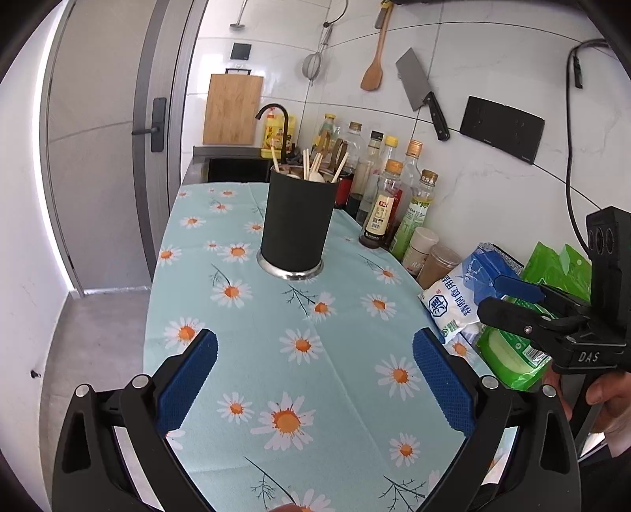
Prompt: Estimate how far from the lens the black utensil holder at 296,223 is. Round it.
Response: 14 inches

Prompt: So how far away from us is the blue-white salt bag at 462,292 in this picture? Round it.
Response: 14 inches

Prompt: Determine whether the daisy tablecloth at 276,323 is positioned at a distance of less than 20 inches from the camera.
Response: yes

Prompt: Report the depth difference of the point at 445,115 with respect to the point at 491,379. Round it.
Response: 13 inches

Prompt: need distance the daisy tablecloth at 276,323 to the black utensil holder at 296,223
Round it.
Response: 6 inches

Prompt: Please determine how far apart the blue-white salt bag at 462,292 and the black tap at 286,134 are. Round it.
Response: 38 inches

